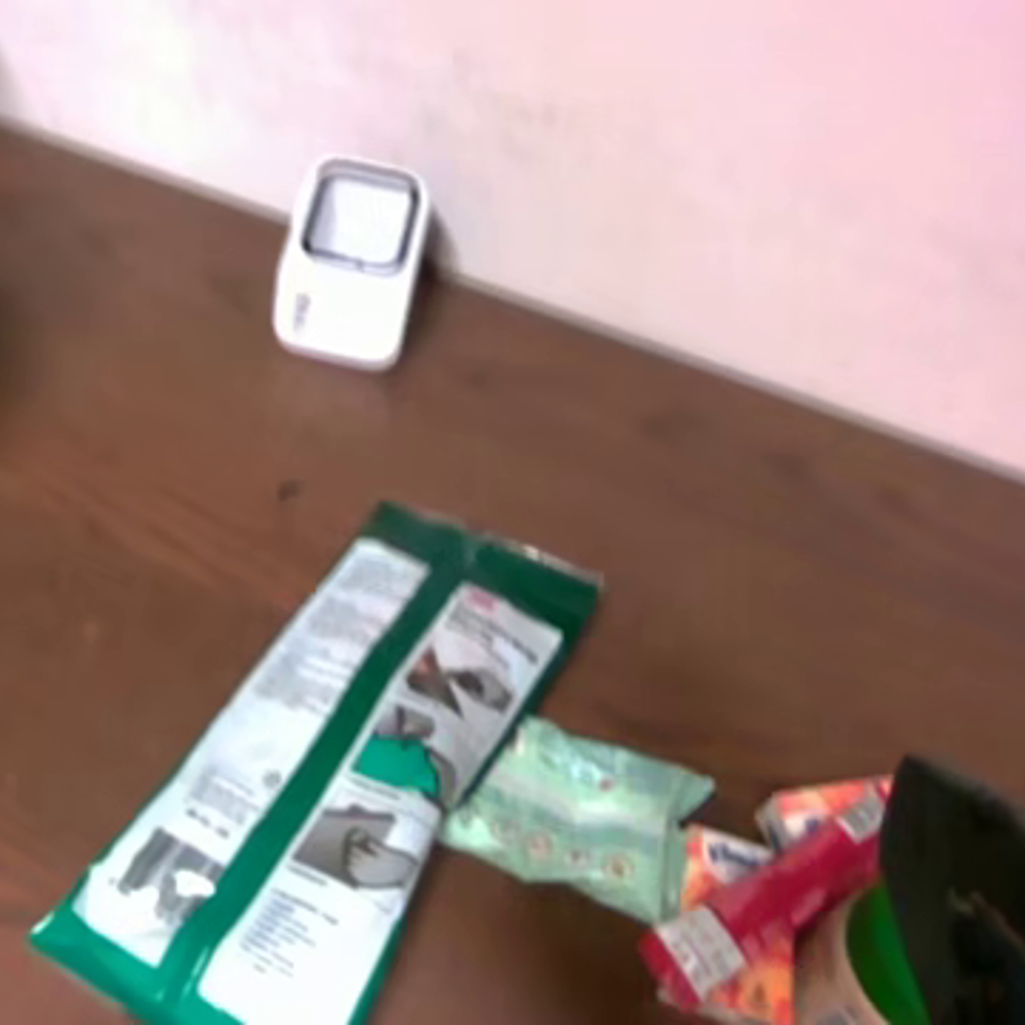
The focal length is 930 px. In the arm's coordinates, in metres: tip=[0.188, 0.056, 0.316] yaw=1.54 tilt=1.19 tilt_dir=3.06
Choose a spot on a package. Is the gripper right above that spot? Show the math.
Package: at (226, 923)
Spot straight below the gripper: below the image
Offset right in the image ≈ -0.034 m
Offset up in the image ≈ 0.095 m
Image right, in the arm's axes = (cos(yaw), sin(yaw)) = (cos(1.54), sin(1.54)) = (0.031, 1.000)
Image up, in the arm's axes = (-sin(yaw), cos(yaw)) = (-1.000, 0.031)
Move = offset right · image right + offset up · image up = -0.034 · (0.031, 1.000) + 0.095 · (-1.000, 0.031) = (-0.096, -0.031) m
Goal = tip + move = (0.188, 0.056) + (-0.096, -0.031) = (0.092, 0.025) m
Length of the move = √((-0.096)² + (-0.031)²) = 0.101 m
Lined up (within 0.02 m)? 0.101 ≥ 0.02, so no
